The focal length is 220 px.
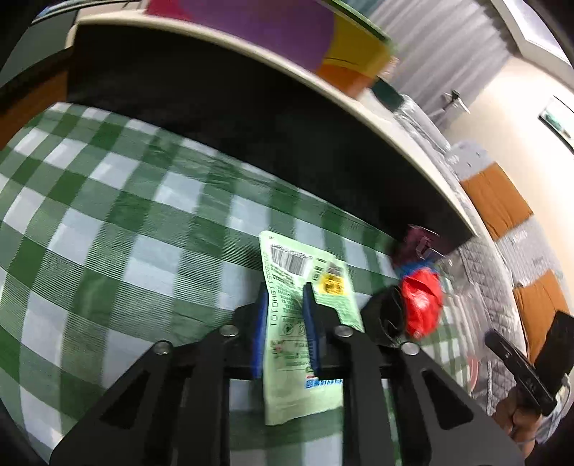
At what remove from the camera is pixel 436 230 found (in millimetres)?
251

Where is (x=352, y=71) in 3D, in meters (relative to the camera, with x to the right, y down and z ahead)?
(0.057, -0.141, 0.148)

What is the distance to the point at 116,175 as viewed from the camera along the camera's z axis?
0.112 m

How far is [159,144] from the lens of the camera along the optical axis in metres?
0.142

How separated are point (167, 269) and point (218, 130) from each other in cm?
11.6

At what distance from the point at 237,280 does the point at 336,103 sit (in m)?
0.142

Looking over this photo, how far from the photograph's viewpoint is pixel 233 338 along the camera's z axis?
0.073m

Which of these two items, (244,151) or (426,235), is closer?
(244,151)

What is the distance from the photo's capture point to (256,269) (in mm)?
138

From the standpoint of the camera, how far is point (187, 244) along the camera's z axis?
121mm

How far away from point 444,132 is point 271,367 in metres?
2.643

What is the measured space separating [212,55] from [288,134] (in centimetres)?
8.9

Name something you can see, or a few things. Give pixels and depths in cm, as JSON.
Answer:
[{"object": "light green snack pouch", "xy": [288, 346], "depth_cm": 10.9}, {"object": "green checked tablecloth", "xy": [108, 232], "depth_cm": 9.4}]

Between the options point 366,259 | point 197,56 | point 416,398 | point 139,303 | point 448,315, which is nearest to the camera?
point 416,398

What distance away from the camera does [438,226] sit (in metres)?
0.245

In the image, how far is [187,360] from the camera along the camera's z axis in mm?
63

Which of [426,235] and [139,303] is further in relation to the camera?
[426,235]

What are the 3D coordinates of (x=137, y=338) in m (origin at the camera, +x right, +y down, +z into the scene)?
(-0.071, 0.049, 0.078)
